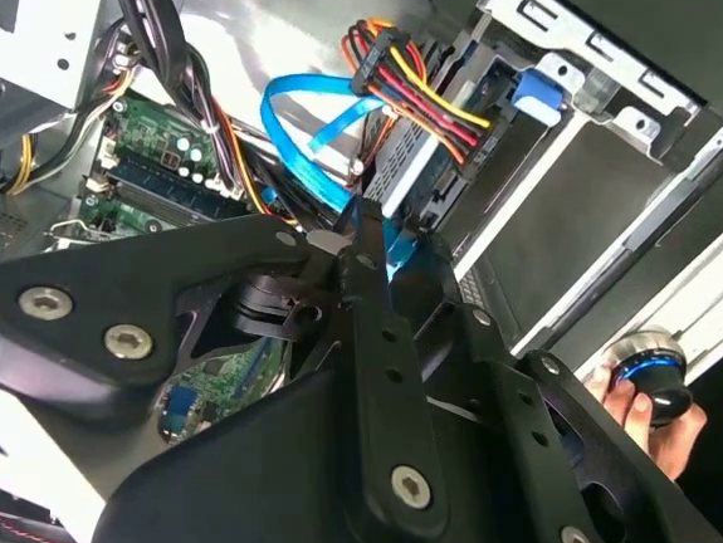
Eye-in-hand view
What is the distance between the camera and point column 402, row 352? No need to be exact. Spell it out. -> Nine centimetres
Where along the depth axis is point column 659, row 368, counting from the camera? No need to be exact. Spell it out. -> Forty-one centimetres
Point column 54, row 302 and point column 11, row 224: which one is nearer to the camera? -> Point column 54, row 302
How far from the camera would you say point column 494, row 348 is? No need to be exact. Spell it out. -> Eleven centimetres
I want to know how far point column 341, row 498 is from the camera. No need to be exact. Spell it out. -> Six centimetres
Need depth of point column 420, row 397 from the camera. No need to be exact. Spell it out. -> Eight centimetres
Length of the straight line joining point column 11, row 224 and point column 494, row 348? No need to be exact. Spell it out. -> Thirty-two centimetres
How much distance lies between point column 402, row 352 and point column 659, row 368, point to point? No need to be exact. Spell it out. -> Forty-one centimetres
